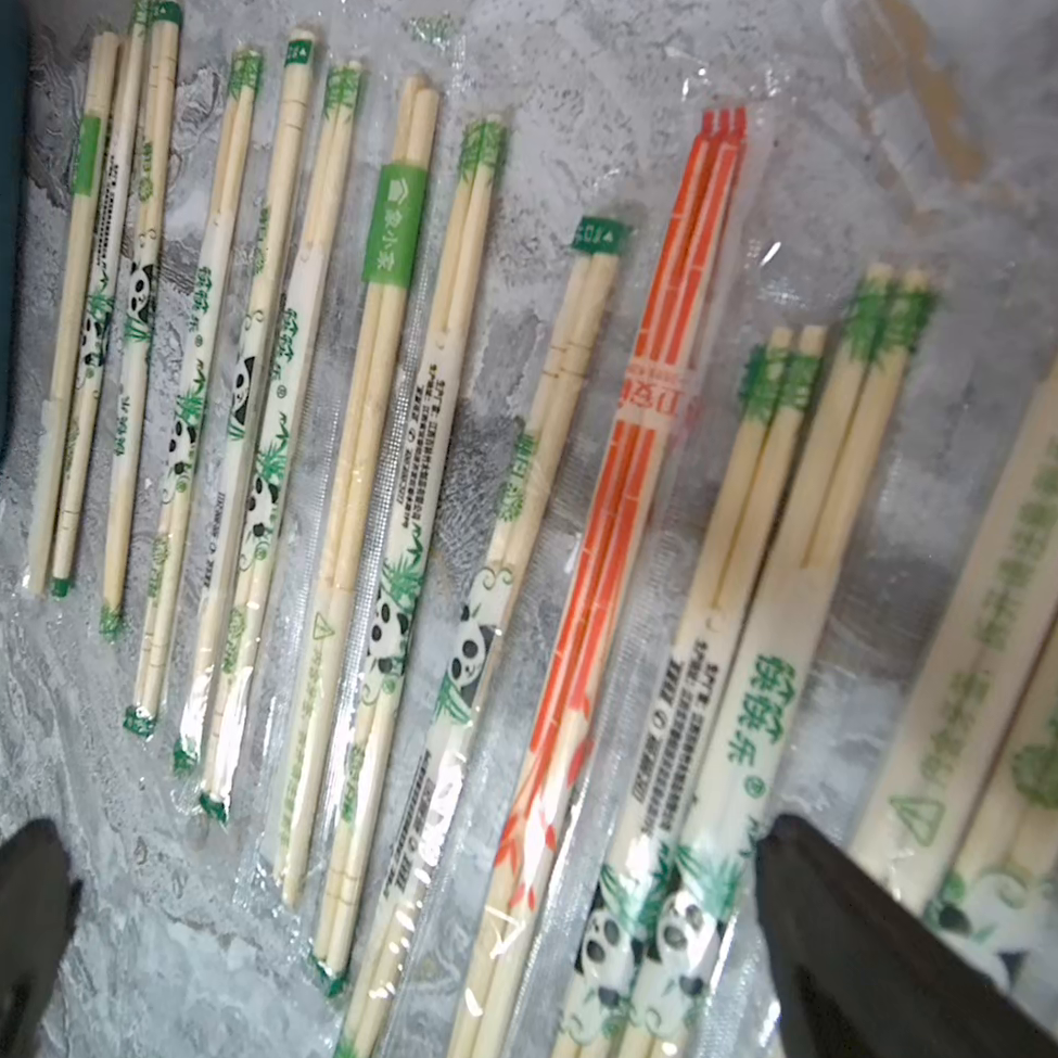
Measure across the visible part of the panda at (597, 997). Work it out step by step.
Real size: about 2.5 cm
Edge pixels: (586, 1043), (618, 918)
Size in pixels = sqrt((618 - 586)^2 + (1043 - 918)^2) = 129 px
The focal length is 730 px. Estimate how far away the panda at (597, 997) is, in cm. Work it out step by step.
Depth = focal length * real size / size in pixels = 730 * 2.5 / 129 = 14.1 cm
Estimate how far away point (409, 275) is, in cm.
18.0
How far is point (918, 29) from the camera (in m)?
0.120
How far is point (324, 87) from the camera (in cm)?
20.2
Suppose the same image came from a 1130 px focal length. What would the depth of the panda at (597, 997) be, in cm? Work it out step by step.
Depth = focal length * real size / size in pixels = 1130 * 2.5 / 129 = 21.9 cm
